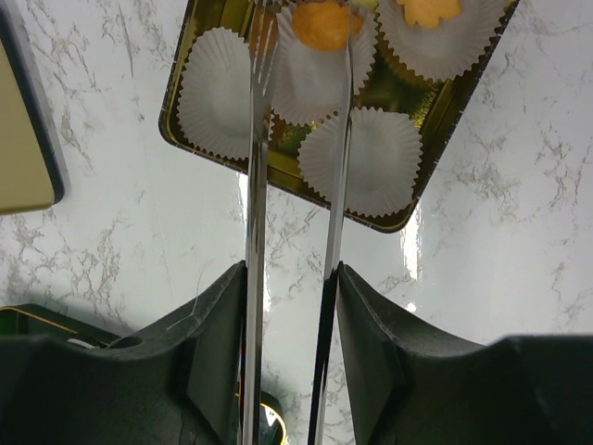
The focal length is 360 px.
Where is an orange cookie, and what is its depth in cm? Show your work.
Location: (320, 23)
Opposite edges: (292, 25), (347, 25)
Apparent size = 347 − 292 = 55 px
Actual size ≈ 3.4 cm
Depth = focal length × actual size / apparent size = 360 × 3.4 / 55 = 22.3 cm
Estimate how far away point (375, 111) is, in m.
0.223
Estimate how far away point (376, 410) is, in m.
0.078
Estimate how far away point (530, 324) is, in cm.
27.6
